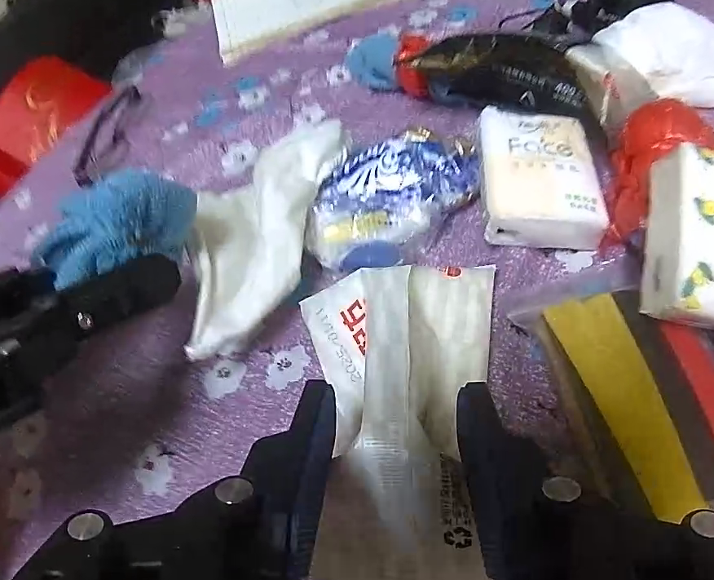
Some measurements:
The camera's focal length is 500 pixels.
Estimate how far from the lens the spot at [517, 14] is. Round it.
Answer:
32 cm
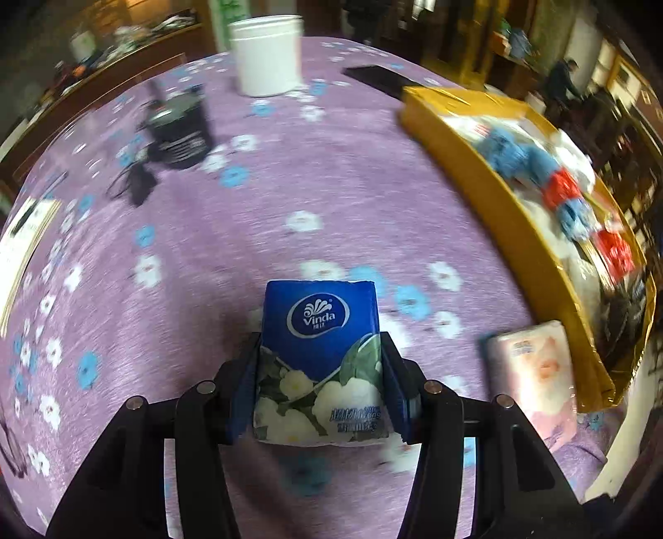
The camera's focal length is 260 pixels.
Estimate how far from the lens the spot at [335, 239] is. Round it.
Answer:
16 cm
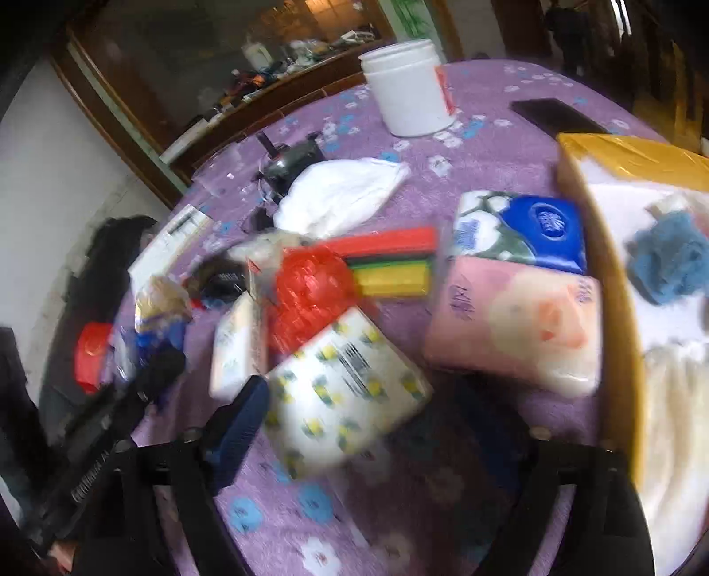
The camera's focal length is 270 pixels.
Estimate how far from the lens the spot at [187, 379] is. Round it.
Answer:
20 cm
